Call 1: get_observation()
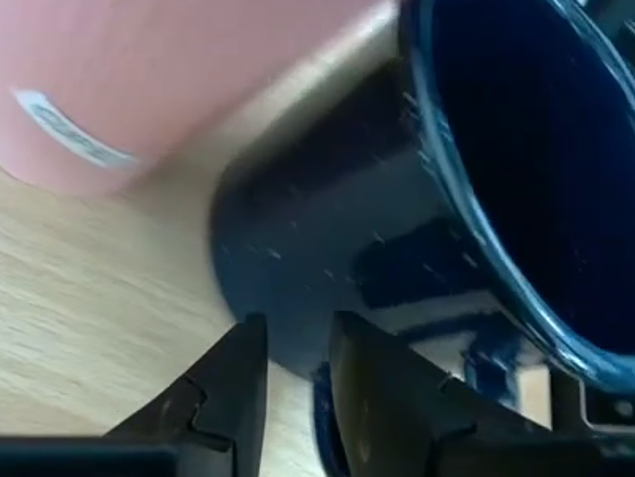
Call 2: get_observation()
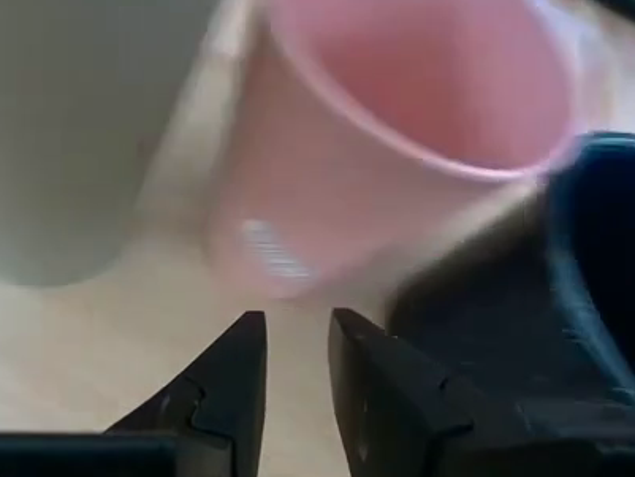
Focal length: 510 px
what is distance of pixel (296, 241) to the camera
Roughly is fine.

14 centimetres

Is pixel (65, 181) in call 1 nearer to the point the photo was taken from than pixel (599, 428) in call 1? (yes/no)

yes

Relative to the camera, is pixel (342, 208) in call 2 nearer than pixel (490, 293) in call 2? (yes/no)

yes

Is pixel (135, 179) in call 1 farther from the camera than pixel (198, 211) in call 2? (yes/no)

no

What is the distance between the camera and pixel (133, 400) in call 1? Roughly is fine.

13 centimetres

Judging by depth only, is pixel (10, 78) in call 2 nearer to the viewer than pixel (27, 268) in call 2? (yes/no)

yes

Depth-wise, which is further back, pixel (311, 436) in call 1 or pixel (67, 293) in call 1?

pixel (311, 436) in call 1

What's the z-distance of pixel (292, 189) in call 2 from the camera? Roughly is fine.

12 centimetres

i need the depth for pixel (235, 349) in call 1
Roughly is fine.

8 centimetres

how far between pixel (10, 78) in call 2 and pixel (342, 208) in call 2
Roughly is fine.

7 centimetres

